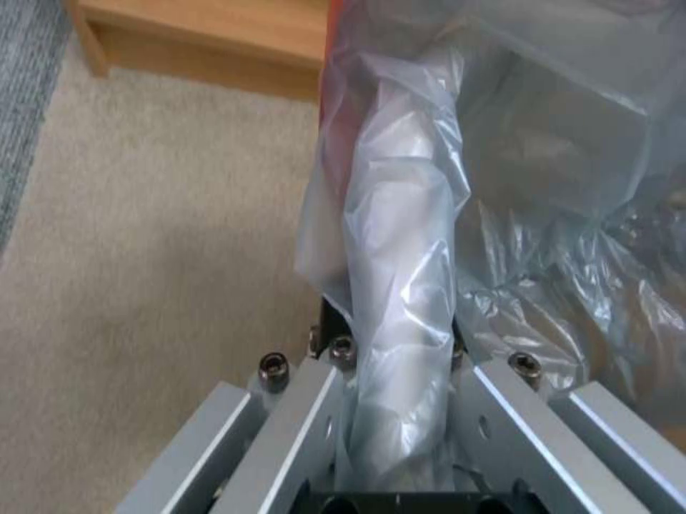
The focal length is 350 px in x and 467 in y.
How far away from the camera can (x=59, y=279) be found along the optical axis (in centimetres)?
31.6

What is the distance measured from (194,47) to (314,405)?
15.10 inches

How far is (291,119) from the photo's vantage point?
0.425 meters

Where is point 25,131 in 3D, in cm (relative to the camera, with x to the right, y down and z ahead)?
(-31.4, -9.2, 34.3)

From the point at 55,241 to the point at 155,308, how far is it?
0.102 m

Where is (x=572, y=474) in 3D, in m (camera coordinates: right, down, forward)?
(0.041, 0.030, 0.063)

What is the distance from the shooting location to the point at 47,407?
28.7cm

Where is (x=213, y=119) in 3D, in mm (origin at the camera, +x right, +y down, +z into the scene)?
(-148, -117, 398)

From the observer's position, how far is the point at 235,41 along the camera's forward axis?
35.7cm

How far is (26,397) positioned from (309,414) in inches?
13.13

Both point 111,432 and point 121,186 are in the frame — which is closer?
point 111,432

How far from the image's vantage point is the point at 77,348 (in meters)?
0.304

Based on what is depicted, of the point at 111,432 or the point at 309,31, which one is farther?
the point at 309,31

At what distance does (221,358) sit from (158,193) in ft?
0.480

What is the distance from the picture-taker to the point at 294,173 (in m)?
0.406

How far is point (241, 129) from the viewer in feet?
1.326

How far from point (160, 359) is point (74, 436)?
7.6cm

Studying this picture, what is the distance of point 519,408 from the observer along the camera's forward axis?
0.076m

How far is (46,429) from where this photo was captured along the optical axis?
0.928ft

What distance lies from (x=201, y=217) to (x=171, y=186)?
0.132ft

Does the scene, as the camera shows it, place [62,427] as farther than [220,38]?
No
